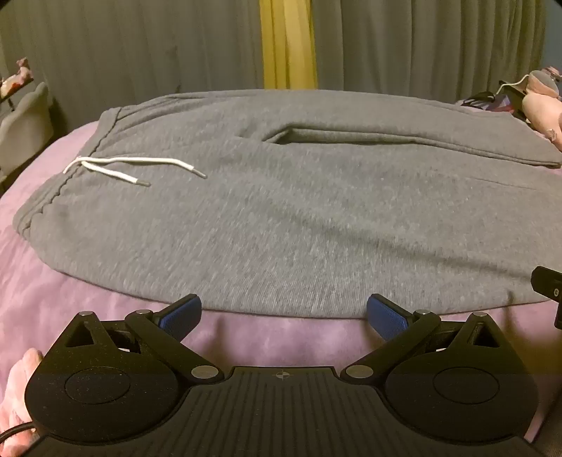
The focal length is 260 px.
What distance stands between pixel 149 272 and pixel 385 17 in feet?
4.026

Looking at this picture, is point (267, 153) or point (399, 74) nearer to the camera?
point (267, 153)

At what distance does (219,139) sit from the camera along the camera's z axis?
30.4 centimetres

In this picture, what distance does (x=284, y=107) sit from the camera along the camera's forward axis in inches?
13.77

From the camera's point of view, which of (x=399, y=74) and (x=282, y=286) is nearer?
(x=282, y=286)

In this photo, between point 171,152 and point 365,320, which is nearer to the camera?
point 365,320

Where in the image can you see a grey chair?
(25,120)

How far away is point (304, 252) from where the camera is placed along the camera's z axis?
206 mm

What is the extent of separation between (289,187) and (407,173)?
0.455 feet

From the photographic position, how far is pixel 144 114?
0.413 metres

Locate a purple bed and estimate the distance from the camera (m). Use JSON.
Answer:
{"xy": [88, 292], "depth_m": 0.184}

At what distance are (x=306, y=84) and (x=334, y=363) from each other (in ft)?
3.684

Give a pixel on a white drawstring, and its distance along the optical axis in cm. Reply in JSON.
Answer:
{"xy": [113, 173], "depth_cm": 30.3}

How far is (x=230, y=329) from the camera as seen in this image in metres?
0.174

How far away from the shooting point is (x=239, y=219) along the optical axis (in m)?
0.232

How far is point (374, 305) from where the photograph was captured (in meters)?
0.126

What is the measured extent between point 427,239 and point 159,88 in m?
1.248

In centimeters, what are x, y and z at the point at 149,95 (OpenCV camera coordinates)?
(-63.3, -64.4, 100.6)

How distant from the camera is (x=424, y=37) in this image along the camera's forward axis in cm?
80.3

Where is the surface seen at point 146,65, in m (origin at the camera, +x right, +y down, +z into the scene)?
(-0.618, -0.751, 0.895)
